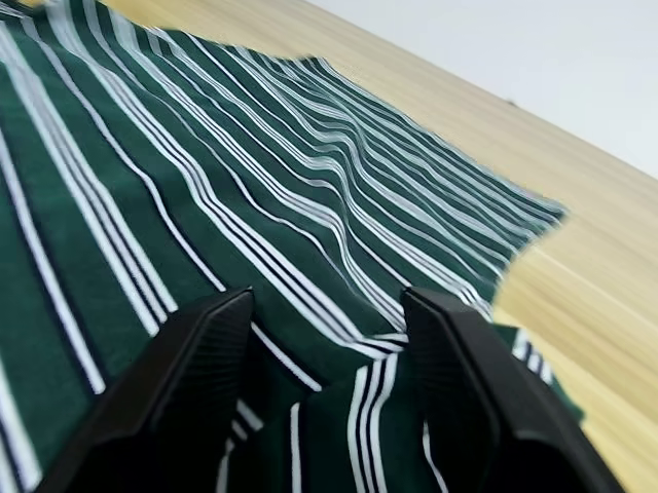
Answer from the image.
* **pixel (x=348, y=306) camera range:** 0.112 meters.
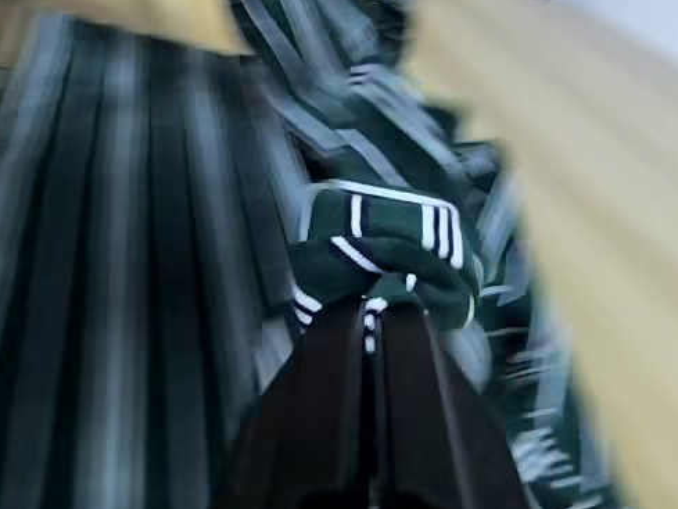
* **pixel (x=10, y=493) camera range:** 0.118 meters.
